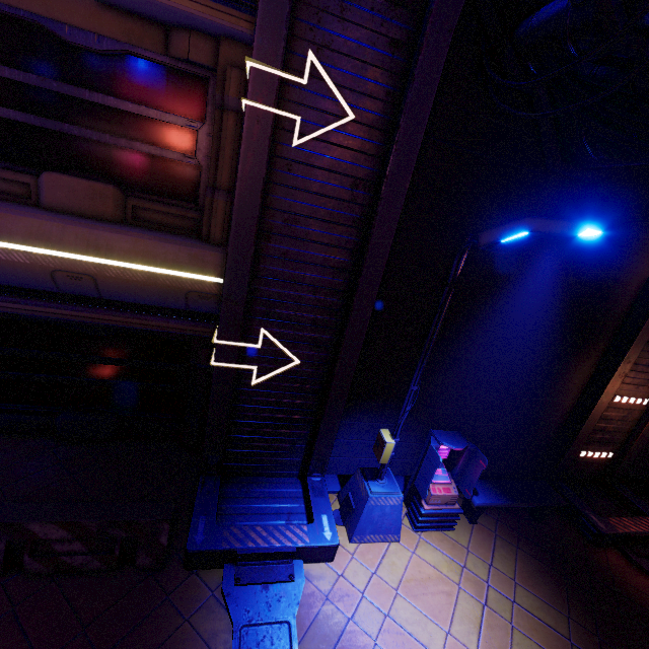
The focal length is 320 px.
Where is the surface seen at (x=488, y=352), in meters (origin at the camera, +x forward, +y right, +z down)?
(7.03, 3.55, 0.60)

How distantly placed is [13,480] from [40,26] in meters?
7.34

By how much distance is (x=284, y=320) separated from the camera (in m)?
5.64

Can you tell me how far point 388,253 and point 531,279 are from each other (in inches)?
132

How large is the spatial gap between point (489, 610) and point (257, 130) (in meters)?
8.47

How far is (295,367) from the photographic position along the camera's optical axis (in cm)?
603

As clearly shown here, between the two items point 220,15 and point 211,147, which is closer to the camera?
point 220,15

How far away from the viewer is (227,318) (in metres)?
5.21

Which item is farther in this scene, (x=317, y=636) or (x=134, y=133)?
(x=134, y=133)

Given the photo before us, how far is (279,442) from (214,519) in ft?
5.61

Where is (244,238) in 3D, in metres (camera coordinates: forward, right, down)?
(4.80, -1.18, -1.27)

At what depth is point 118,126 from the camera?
5320mm

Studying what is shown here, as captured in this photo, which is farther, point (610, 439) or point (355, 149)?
point (610, 439)

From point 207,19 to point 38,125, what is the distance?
313 cm

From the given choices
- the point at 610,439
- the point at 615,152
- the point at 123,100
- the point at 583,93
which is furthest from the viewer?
the point at 610,439

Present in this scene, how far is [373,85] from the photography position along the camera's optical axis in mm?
4578

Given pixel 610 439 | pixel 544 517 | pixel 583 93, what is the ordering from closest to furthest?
pixel 583 93 < pixel 544 517 < pixel 610 439

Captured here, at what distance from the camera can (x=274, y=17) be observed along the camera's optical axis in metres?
3.91

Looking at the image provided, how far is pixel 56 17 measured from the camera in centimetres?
461

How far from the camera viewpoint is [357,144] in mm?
4820

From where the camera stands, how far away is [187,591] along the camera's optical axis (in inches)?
191

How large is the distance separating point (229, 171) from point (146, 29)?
2193mm

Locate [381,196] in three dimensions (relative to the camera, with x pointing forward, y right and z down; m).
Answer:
(4.95, 0.87, -1.95)
